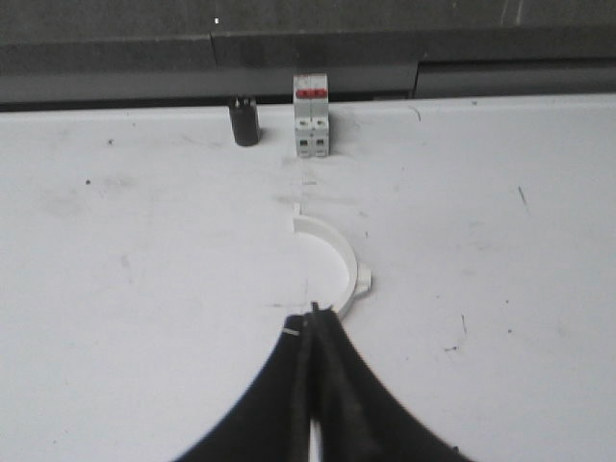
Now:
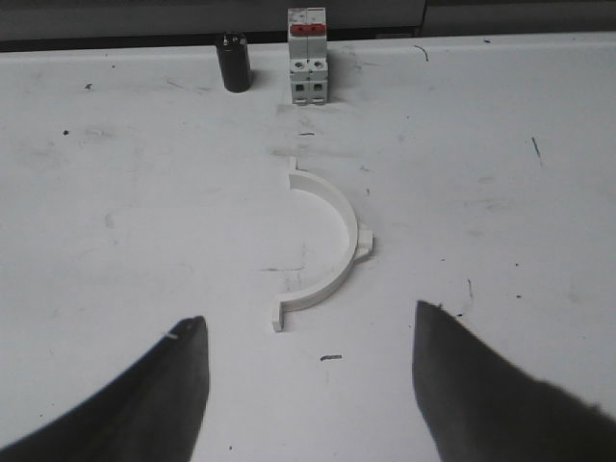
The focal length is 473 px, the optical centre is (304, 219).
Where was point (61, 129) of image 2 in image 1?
[83, 179]
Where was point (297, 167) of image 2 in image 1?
[301, 213]
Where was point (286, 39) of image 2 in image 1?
[291, 102]
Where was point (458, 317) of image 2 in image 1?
[453, 350]
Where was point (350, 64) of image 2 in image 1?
[350, 122]
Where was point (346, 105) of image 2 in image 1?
[346, 158]
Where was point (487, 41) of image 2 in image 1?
[474, 103]
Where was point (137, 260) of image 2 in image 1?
[150, 297]
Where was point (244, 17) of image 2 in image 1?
[254, 82]
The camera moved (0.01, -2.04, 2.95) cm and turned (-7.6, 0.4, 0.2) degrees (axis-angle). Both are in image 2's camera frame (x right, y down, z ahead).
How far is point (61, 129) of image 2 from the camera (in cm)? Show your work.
Match in image 1: (83, 179)
Lens distortion: small
With the camera's turn undone = (83, 179) rotated by (7.6, -0.4, -0.2) degrees = (74, 115)
Shift in y = 115 - 129 = -14 px
Pixels from centre = 115 - 219 = -104 px
Depth = (focal length * move down - pixels from centre * move ahead) / shift = (473 * (-2.04) - (-104) * 2.95) / (-14) = (-964.92 - (-306.8)) / (-14) = -658.12 / (-14) = 47.0 cm
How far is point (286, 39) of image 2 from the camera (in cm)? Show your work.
Match in image 1: (291, 102)
Lens distortion: small
With the camera's turn undone = (291, 102) rotated by (7.6, -0.4, -0.2) degrees = (287, 33)
Shift in y = 33 - 39 = -6 px, too small to triangulate
Estimated depth: about 53.9 cm
